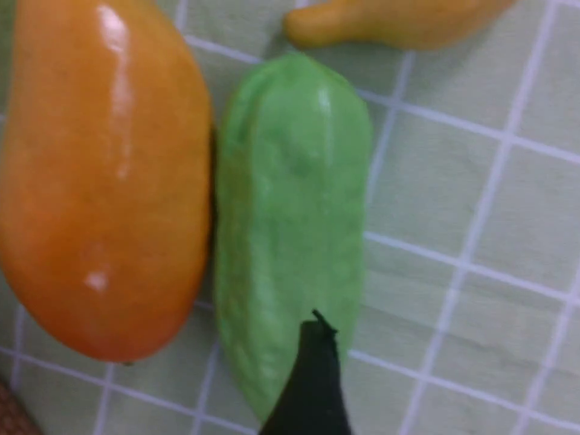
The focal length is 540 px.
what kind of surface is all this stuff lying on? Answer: a grey surface with a pale grid pattern
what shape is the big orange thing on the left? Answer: long and rounded, like a stretched oval
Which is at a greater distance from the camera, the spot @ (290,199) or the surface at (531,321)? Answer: the surface at (531,321)
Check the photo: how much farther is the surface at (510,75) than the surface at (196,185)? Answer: ~0.029 meters
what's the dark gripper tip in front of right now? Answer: it's in front of the lower end of the long green fruit or vegetable.
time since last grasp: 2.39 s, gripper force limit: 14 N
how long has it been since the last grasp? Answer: it's been 2.39 s since the last grasp.
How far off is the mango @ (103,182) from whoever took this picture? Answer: ~0.158 meters
